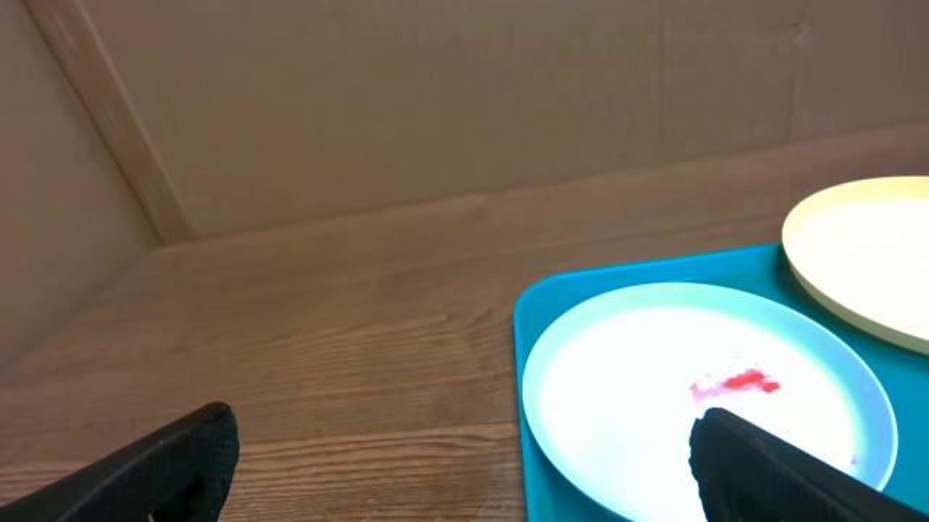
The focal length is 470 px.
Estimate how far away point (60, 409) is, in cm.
40.5
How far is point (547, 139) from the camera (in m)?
0.586
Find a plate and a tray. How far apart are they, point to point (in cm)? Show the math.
Plate: at (662, 350), depth ≈ 31.3 cm
Tray: at (749, 268), depth ≈ 37.0 cm
Difference across the image ≈ 10.8 cm
Depth difference = 37.0 − 31.3 = 5.7 cm
Straight-line distance = √(difference across the image² + depth difference²) = √(10.8² + 5.7²) = 12.2 cm
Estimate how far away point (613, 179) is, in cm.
57.2
